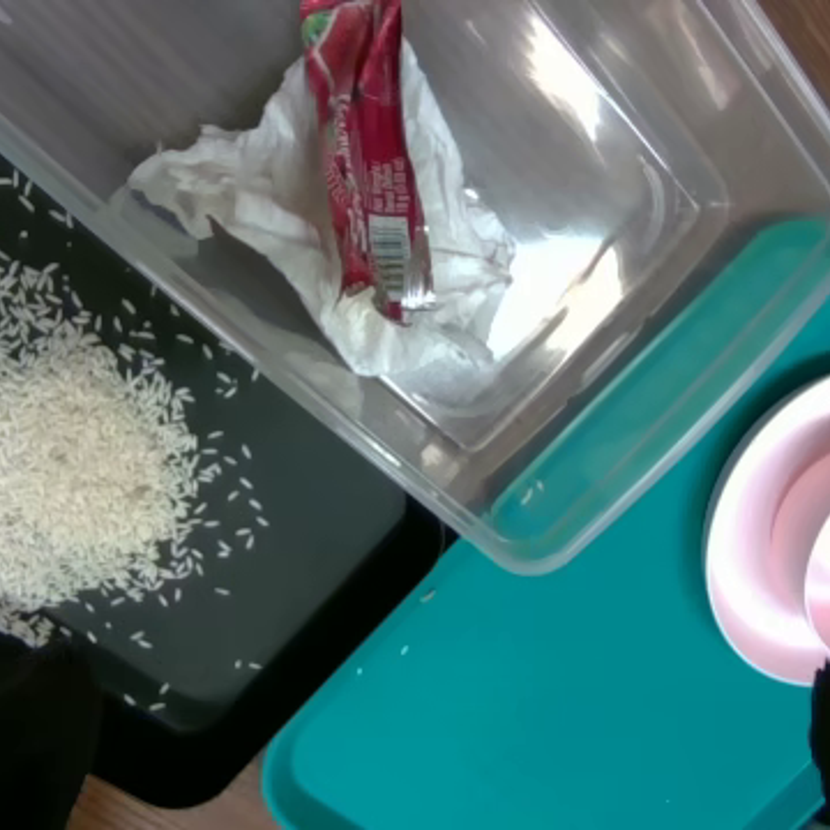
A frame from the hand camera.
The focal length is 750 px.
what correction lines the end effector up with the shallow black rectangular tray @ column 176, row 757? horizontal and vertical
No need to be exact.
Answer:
Left by 14 centimeters, then down by 23 centimeters
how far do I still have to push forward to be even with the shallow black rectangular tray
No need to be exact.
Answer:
18 centimeters
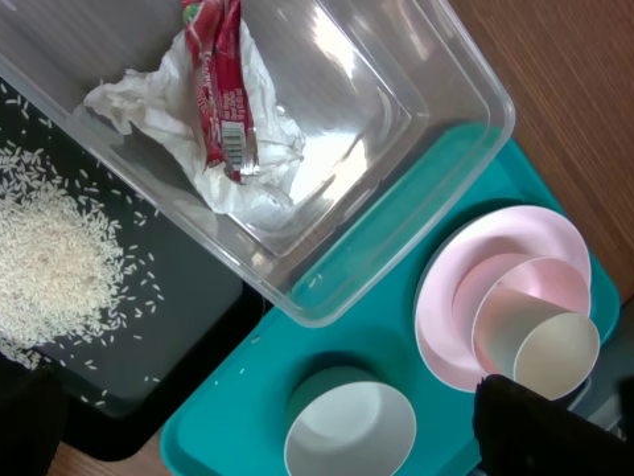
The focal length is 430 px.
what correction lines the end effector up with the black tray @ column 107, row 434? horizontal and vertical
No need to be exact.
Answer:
Left by 14 centimeters, then down by 23 centimeters
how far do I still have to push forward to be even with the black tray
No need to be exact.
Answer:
18 centimeters
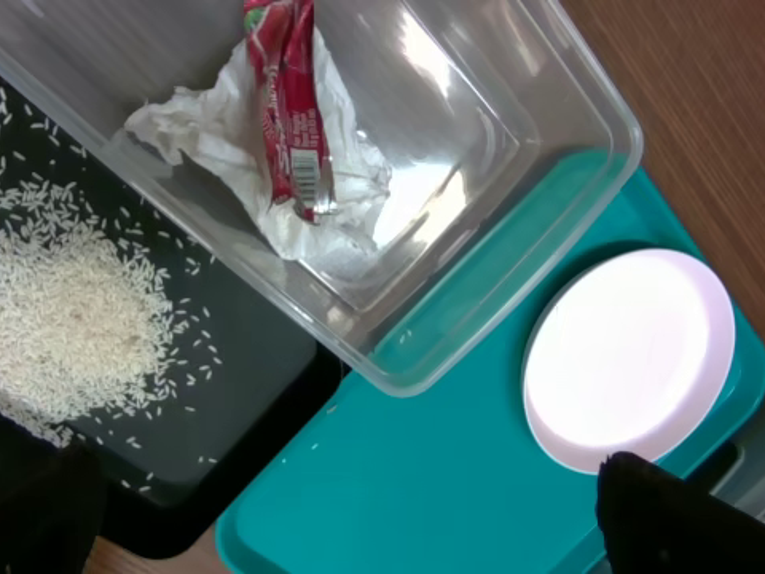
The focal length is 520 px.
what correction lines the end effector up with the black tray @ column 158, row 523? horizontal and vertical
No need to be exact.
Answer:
Left by 14 centimeters, then down by 23 centimeters
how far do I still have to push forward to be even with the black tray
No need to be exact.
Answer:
18 centimeters
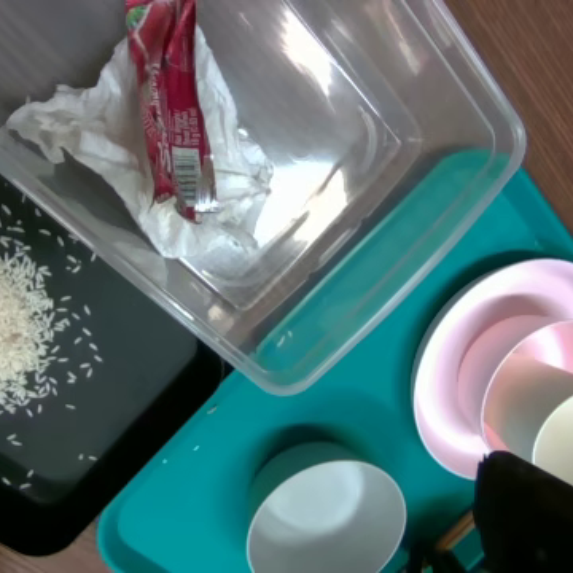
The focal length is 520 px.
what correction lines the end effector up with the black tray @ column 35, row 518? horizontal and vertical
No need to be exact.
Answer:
Left by 14 centimeters, then down by 23 centimeters
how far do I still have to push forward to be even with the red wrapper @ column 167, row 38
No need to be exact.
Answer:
23 centimeters
